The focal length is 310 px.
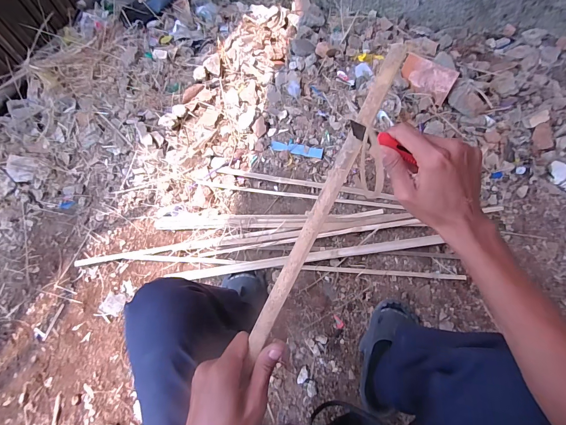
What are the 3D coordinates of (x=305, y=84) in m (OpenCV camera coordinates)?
(0.086, -0.494, 1.185)

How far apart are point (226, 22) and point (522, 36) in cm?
124.9

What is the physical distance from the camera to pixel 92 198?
3.636 ft

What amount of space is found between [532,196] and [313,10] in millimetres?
1128

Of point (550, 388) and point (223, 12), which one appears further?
point (223, 12)

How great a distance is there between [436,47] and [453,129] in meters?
0.436

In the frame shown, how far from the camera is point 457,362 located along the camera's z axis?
46.0 cm

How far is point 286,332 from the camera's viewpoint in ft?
2.903

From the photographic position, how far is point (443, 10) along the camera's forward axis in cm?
127.0

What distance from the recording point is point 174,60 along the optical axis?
1.319 metres

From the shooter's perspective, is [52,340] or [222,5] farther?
[222,5]

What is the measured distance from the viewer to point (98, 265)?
3.279 ft

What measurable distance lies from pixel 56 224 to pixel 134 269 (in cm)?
34.7

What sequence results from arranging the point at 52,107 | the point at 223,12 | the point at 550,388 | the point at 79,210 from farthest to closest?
1. the point at 223,12
2. the point at 52,107
3. the point at 79,210
4. the point at 550,388

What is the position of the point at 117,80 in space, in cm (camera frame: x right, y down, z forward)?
(-69.0, -54.6, 127.7)

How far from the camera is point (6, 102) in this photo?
1219 millimetres

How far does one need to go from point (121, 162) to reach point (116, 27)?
65.2cm

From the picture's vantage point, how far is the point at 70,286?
980 millimetres

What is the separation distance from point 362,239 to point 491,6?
1090 millimetres

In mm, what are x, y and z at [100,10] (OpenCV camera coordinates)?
(-851, -941, 1433)

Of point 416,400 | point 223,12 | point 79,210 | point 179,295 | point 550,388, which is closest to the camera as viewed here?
point 550,388

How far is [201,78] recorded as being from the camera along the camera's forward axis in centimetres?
125.2

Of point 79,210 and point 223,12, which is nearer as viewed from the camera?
point 79,210
